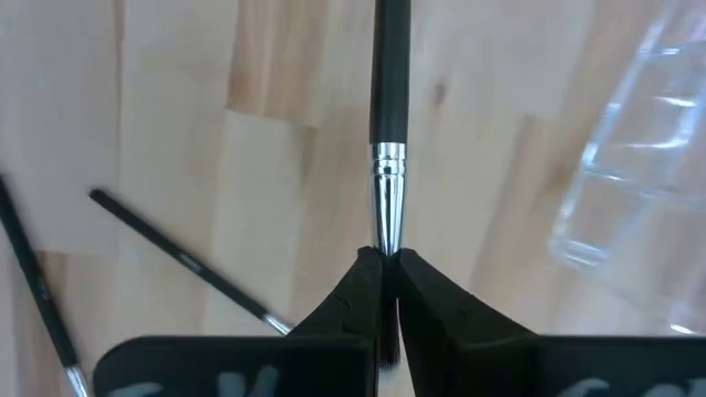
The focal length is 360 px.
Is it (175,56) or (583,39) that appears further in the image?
(583,39)

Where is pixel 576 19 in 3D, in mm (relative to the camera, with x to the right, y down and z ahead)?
(117, -95, 186)

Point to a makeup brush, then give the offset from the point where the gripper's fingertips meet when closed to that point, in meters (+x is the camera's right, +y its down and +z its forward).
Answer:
(388,99), offset (-0.001, -0.047, -0.009)

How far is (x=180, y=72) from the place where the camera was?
155 mm

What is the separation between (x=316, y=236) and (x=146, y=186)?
0.085m

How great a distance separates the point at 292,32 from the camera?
0.525ft

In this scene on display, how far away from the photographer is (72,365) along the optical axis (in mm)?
184

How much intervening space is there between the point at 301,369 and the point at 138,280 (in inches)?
6.97

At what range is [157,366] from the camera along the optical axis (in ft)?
0.118

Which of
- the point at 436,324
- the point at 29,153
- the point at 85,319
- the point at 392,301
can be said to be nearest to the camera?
the point at 436,324

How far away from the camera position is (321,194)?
0.185 meters

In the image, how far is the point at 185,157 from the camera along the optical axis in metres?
0.166

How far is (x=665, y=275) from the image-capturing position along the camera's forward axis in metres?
0.256

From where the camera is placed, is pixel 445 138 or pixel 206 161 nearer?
pixel 206 161

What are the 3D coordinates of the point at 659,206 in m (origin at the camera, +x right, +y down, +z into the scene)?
(0.204, 0.004, 0.236)

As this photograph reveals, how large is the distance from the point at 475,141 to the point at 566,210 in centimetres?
8.0

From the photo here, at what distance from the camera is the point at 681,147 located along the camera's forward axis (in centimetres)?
22.5

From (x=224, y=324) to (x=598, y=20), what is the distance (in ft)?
0.851
